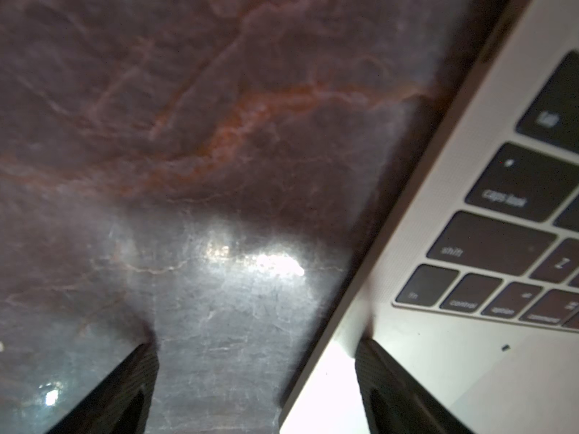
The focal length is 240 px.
For the tool tip to get to the laptop, move it 7.7 centimetres right, 2.6 centimetres up and 0.2 centimetres forward.
